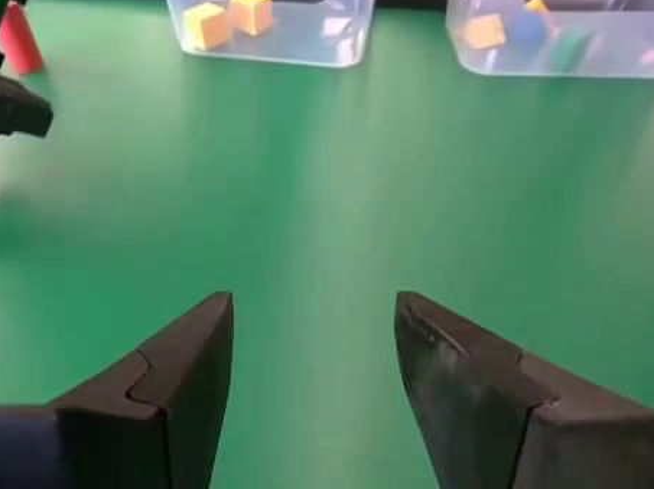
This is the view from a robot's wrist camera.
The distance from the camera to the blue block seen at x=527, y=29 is 0.372 metres.
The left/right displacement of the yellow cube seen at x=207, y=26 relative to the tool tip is 0.074 metres to the left.
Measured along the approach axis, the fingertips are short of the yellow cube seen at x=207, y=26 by 0.363 metres.
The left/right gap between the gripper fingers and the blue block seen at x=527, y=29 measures 0.191 metres to the right.
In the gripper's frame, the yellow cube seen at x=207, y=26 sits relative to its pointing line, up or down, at 0.087 metres up.
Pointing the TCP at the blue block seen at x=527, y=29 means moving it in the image up.
